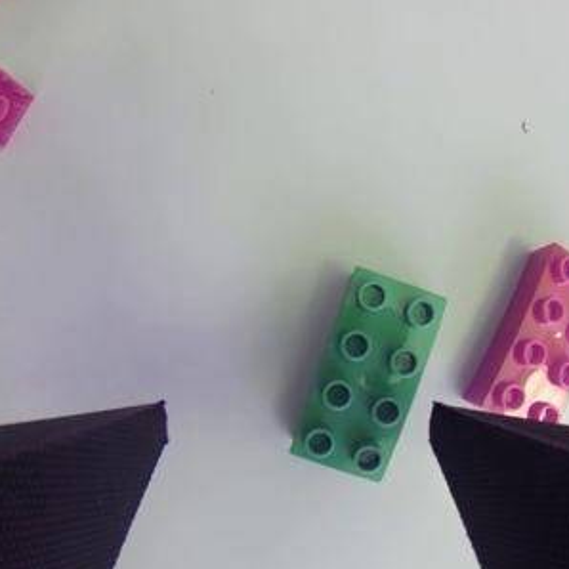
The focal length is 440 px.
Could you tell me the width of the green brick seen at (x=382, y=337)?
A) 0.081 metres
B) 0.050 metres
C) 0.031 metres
C) 0.031 metres
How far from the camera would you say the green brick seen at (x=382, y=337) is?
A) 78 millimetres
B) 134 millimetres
B) 134 millimetres
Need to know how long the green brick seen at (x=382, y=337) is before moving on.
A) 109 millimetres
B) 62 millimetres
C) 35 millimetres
B) 62 millimetres
